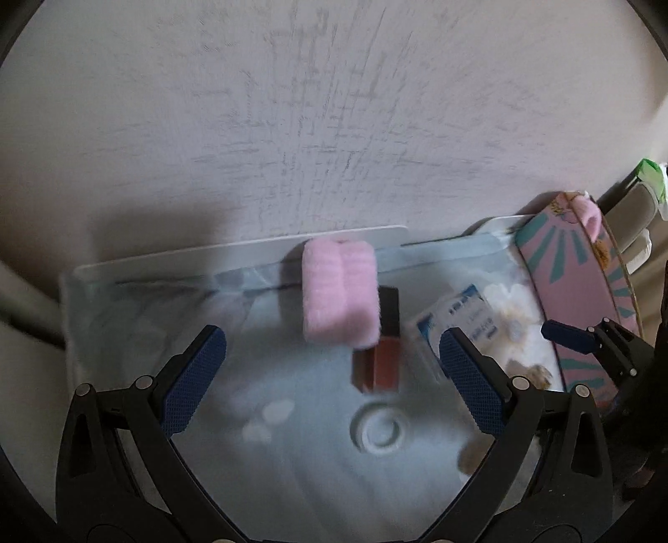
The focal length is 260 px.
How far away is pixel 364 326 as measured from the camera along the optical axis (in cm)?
17.5

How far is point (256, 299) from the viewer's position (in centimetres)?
19.8

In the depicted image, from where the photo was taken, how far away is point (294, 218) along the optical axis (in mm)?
180

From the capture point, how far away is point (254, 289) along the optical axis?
0.658 feet

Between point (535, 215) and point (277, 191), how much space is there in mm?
331

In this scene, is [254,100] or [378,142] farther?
[378,142]

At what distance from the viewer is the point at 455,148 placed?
152 millimetres

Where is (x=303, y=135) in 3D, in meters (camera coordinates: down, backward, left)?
(-0.070, -0.125, 0.016)

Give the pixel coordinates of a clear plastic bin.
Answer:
(105, 276)

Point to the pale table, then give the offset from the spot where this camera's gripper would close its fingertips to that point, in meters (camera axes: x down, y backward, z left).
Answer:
(334,125), offset (-0.109, 0.007, -0.001)

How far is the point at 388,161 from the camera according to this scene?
153mm

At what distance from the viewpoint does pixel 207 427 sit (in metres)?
0.144

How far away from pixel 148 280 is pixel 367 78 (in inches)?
8.60

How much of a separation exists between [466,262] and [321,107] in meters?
0.227

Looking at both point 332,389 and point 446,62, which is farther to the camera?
point 332,389

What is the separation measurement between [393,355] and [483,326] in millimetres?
85

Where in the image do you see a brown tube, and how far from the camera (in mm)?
(378, 364), 178 mm

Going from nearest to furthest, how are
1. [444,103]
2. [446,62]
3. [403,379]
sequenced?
[446,62], [444,103], [403,379]

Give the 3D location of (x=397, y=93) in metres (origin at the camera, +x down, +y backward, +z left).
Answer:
(-0.091, -0.111, -0.034)

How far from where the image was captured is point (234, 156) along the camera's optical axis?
12.3 centimetres

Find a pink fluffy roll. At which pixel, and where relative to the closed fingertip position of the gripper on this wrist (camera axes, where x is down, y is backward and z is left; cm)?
[340,299], offset (-1.2, -4.4, -0.5)
